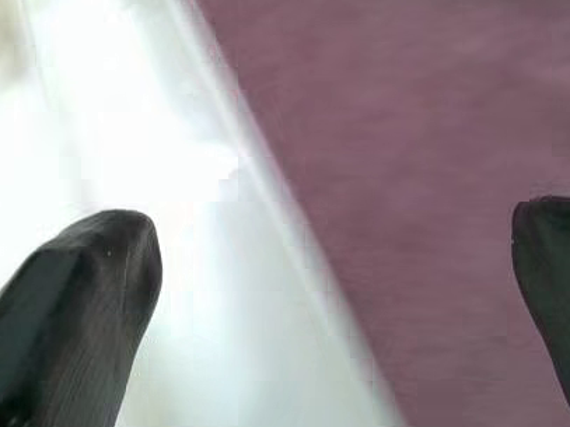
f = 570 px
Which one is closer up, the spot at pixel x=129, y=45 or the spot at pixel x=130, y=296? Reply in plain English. The nearer one is the spot at pixel x=130, y=296.
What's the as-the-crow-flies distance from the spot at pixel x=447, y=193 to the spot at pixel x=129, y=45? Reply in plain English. About 0.138 metres, straight-line.
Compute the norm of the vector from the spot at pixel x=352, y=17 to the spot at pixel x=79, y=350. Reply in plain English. Best guess: 0.214 metres.
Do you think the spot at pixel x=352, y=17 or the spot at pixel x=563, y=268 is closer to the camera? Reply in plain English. The nearer one is the spot at pixel x=563, y=268.
